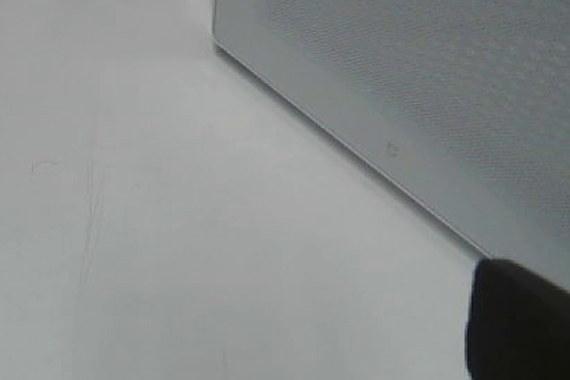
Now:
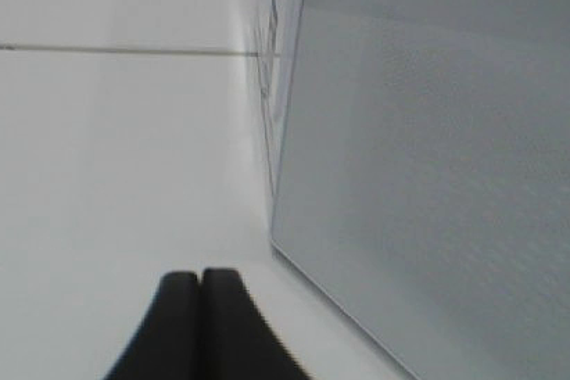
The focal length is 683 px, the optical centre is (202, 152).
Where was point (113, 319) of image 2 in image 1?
[85, 101]
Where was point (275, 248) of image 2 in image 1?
[217, 46]
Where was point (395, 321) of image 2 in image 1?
[308, 86]
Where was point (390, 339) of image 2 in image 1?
[305, 104]
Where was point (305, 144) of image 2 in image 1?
out of view
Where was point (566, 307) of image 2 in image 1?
[417, 36]
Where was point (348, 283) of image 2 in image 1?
[273, 63]
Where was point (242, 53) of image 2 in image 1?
out of view
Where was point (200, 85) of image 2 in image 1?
out of view
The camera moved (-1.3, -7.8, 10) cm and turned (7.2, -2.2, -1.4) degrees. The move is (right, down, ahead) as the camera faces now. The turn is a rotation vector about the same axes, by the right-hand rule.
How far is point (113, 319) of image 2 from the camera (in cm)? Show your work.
Match in image 1: (85, 101)
Lens distortion: small
With the camera's turn undone = (85, 101) rotated by (-7.2, 2.2, 1.4) degrees = (112, 184)
Parallax in y = 184 - 319 = -135 px
Pixels from centre = 184 - 152 = 32 px
Depth = (focal length · move down - pixels from centre · move ahead) / parallax = (683 · (-7.8) - 32 · 10) / (-135) = (-5327.4 - 320) / (-135) = -5647.4 / (-135) = 41.8 cm
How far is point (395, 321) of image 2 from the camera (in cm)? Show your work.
Match in image 1: (308, 86)
Lens distortion: small
With the camera's turn undone = (308, 86) rotated by (-7.2, 2.2, 1.4) degrees = (335, 175)
Parallax in y = 175 - 321 = -146 px
Pixels from centre = 175 - 152 = 23 px
Depth = (focal length · move down - pixels from centre · move ahead) / parallax = (683 · (-7.8) - 23 · 10) / (-146) = (-5327.4 - 230) / (-146) = -5557.4 / (-146) = 38.1 cm
